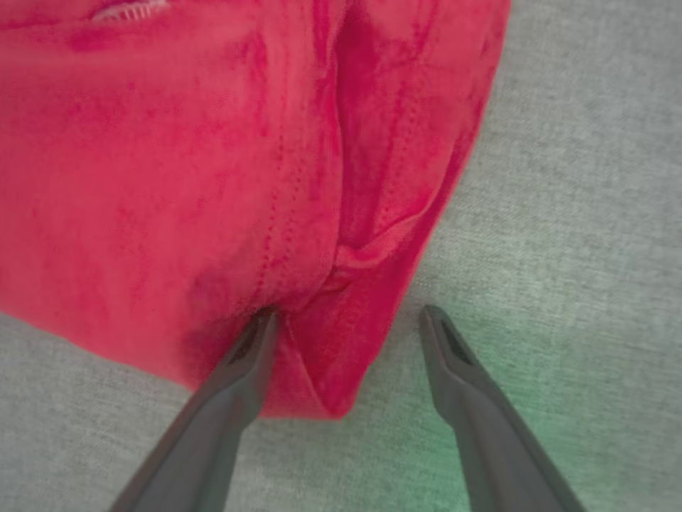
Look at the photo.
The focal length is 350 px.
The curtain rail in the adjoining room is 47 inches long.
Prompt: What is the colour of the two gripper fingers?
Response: Grey

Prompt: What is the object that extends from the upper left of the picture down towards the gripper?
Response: A red garment or piece of cloth

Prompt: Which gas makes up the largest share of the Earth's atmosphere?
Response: Nitrogen

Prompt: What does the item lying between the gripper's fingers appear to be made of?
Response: Woven fabric

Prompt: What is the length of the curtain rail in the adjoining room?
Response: The curtain rail in the adjoining room is 47 inches long.

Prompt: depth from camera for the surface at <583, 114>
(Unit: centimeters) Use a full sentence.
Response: The surface at <583, 114> lies at roughly 10.2 centimeters from the camera.

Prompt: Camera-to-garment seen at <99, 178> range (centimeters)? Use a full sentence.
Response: Seen from the camera, the garment seen at <99, 178> lies at a depth of 10.5 centimeters.

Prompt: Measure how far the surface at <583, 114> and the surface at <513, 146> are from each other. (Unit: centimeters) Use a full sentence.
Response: The segment joining the surface at <583, 114> and the surface at <513, 146> has a length of 2.4 centimeters.

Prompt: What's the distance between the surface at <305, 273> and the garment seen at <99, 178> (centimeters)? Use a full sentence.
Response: Between the surface at <305, 273> and the garment seen at <99, 178>, the distance is 7.0 centimeters.

